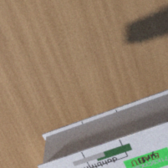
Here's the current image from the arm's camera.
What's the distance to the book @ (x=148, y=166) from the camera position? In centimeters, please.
19
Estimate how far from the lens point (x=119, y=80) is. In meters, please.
0.20
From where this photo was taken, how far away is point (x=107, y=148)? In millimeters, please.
188
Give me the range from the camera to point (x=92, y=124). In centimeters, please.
21
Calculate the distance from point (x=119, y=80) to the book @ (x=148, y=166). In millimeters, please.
44
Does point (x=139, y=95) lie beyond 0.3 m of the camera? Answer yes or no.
no
